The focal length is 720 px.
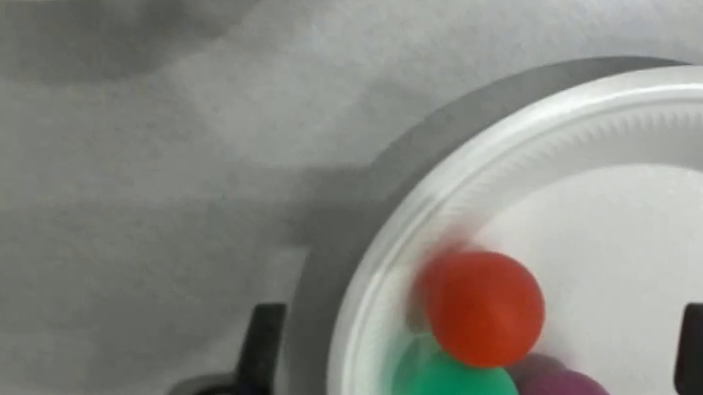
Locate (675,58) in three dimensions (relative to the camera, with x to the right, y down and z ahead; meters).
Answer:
(0.109, -0.046, 0.248)

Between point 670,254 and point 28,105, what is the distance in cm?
23.1

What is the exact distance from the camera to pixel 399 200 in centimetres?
25.6

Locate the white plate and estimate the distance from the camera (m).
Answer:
(652, 253), 0.267 m

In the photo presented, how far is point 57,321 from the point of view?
262 mm

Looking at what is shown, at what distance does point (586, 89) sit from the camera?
221 mm

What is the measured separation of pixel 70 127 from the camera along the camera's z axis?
0.787ft

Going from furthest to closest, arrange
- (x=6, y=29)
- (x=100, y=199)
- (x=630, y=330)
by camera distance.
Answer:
1. (x=630, y=330)
2. (x=100, y=199)
3. (x=6, y=29)

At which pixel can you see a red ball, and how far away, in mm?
(487, 309), 227 mm

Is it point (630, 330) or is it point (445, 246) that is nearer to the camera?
point (445, 246)

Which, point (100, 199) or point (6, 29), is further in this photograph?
point (100, 199)

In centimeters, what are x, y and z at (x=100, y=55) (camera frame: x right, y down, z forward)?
(-8.0, -4.5, 23.3)

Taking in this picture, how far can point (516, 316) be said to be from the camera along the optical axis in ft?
0.75

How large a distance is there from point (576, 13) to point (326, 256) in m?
0.12

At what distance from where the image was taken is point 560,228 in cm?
26.1

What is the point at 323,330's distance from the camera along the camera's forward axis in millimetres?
270

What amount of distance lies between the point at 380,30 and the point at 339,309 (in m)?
0.10

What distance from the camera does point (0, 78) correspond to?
0.23m

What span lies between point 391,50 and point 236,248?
8.7cm
